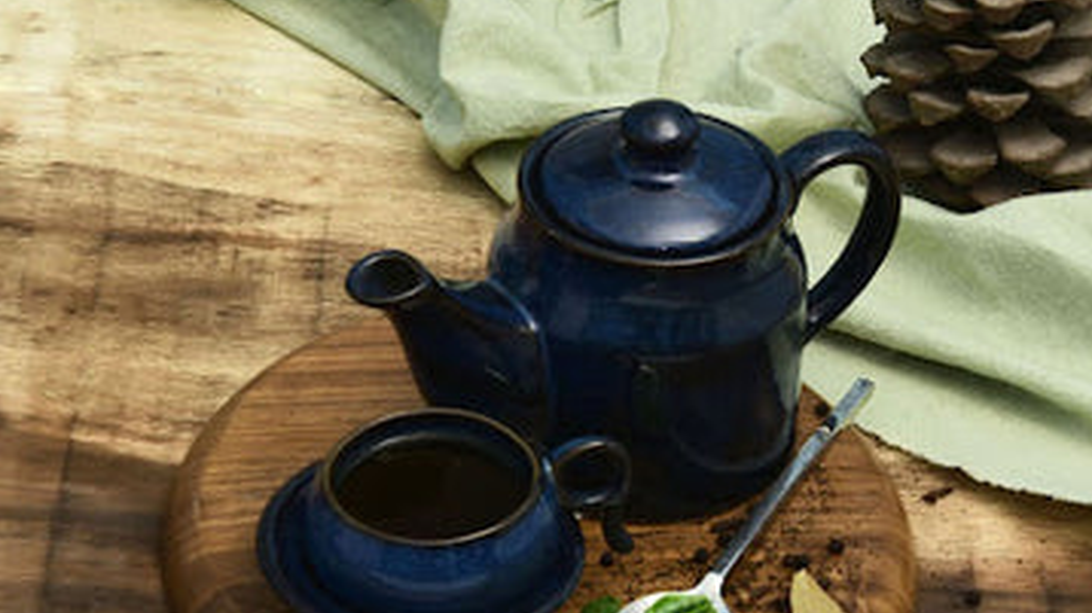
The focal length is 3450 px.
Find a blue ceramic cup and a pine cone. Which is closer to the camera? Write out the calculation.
Blue ceramic cup: at (452, 516), depth ≈ 115.4 cm
Pine cone: at (1008, 47), depth ≈ 136.8 cm
Depths: 115.4 < 136.8
Closer: blue ceramic cup
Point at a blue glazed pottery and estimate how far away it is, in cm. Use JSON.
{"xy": [648, 297], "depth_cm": 115.5}
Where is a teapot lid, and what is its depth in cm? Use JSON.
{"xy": [651, 181], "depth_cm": 115.6}
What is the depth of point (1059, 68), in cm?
138.2
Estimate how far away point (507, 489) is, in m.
1.152
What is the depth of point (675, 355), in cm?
116.8
